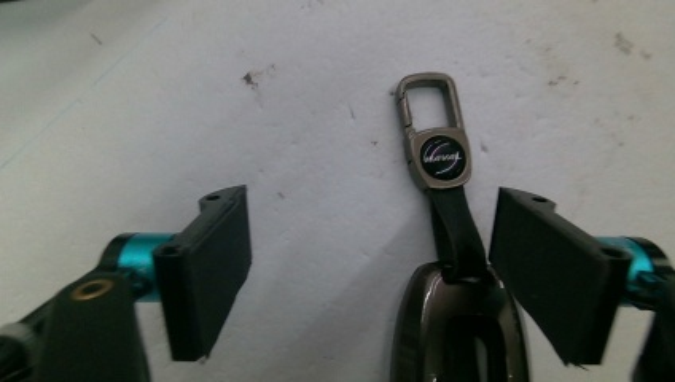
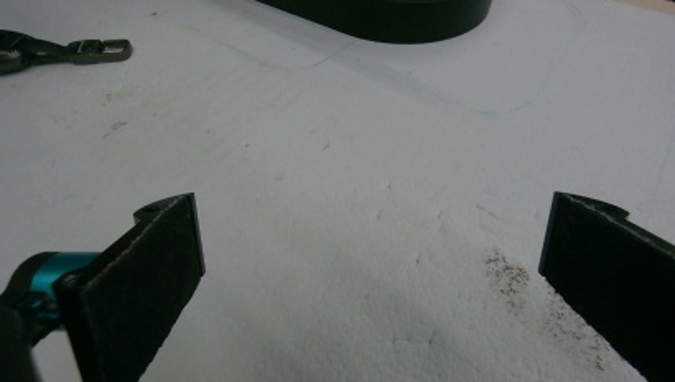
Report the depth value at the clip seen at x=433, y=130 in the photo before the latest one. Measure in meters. 0.118 m
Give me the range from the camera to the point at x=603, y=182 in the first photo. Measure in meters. 0.127 m
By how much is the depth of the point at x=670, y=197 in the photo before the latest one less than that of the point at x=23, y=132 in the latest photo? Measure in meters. 0.084 m
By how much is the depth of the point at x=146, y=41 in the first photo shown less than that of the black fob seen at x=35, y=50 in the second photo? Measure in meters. 0.125 m
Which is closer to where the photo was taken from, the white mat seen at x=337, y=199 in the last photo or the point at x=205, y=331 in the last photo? the point at x=205, y=331 in the last photo
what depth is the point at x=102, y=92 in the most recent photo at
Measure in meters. 0.234 m
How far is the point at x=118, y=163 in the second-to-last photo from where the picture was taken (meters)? 0.117 m
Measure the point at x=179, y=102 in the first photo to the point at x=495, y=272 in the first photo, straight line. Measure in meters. 0.120 m
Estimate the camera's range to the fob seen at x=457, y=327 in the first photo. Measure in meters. 0.101 m
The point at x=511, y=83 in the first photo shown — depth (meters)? 0.131 m
